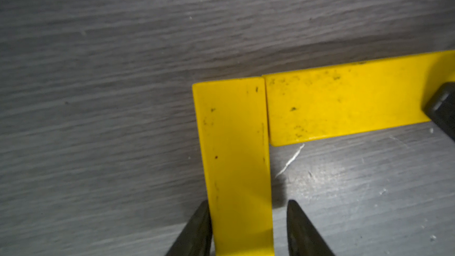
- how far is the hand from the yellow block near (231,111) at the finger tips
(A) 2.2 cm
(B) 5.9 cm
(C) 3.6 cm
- (B) 5.9 cm
